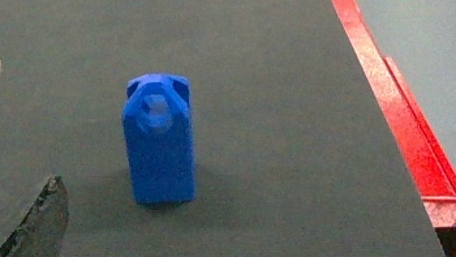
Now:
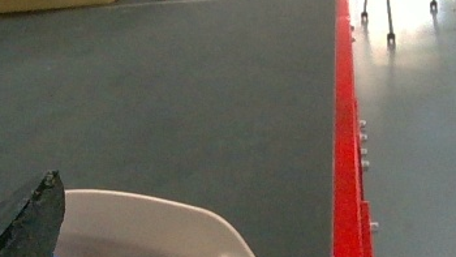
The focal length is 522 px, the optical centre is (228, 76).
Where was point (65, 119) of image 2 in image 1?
out of view
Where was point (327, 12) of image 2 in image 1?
out of view
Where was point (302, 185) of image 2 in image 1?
[318, 43]
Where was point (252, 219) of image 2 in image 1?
[279, 71]
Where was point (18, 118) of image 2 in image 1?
out of view
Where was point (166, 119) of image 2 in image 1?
out of view
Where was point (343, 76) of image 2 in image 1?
out of view
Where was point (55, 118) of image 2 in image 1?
out of view
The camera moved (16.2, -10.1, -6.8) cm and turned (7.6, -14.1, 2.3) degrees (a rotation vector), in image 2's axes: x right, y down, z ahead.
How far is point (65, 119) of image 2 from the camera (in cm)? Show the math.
In image 1: out of view, so can't triangulate
Estimated depth ≈ 92.2 cm
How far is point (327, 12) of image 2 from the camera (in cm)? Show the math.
In image 1: out of view, so can't triangulate
Estimated depth ≈ 127.5 cm
